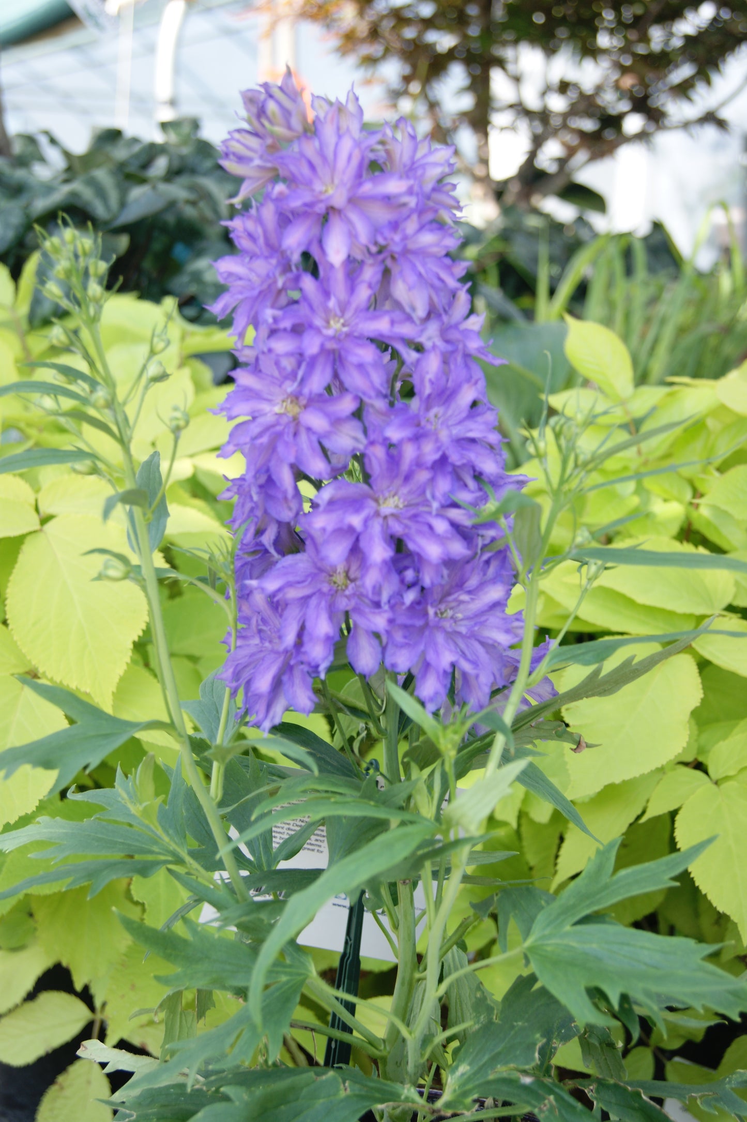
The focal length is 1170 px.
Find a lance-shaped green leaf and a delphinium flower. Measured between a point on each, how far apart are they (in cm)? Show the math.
Lance-shaped green leaf: pixel (330, 890), depth: about 40.0 cm
Delphinium flower: pixel (358, 415), depth: about 48.3 cm
Gap in the image plane: about 17.3 cm
Depth gap = 48.3 - 40.0 = 8.3 cm
Straight-line distance = sqrt(gap in the image plane^2 + depth gap^2) = sqrt(17.3^2 + 8.3^2) = 19.2 cm
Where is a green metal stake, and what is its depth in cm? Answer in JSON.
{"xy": [347, 984], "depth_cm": 57.3}
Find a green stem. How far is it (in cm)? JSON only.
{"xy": [161, 633], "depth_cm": 47.6}
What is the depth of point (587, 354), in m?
0.923
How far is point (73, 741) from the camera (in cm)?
45.0
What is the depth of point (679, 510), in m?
0.859
